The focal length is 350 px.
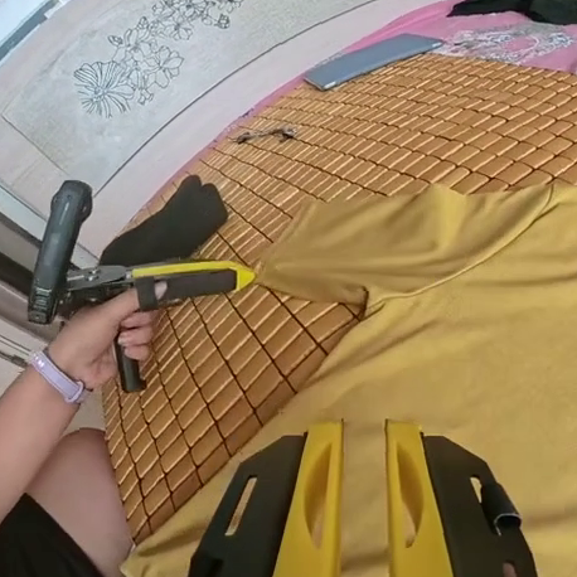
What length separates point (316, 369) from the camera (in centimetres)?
24.5

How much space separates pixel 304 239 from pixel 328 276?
0.065 meters

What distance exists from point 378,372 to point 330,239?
15.0cm

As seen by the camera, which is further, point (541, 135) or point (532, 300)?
point (541, 135)

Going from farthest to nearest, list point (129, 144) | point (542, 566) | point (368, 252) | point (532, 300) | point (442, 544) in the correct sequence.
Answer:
1. point (129, 144)
2. point (368, 252)
3. point (532, 300)
4. point (542, 566)
5. point (442, 544)

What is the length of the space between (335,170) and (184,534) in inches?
15.42

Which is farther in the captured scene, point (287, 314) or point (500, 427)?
point (287, 314)

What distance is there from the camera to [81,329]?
282 mm

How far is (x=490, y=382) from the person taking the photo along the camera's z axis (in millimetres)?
175

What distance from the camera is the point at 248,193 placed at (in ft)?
1.599

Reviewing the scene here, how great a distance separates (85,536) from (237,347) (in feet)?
0.871

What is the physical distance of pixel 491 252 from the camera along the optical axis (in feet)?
0.760

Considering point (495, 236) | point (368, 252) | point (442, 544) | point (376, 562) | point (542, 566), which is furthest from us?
point (368, 252)

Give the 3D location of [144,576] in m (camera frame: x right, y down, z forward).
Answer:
(-0.136, 0.218, 0.216)

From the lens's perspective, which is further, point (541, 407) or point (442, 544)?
point (541, 407)

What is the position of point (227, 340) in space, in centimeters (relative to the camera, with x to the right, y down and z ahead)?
(-5.5, 4.4, 31.6)

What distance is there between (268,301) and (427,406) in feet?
0.570

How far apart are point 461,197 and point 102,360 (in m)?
0.339

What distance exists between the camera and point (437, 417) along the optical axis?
17.8 centimetres

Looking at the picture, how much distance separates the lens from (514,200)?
0.831 feet

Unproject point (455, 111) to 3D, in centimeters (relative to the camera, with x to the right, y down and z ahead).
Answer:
(18.1, -22.9, 38.9)

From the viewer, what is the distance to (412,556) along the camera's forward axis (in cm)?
5.3

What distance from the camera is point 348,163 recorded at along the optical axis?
0.410 m
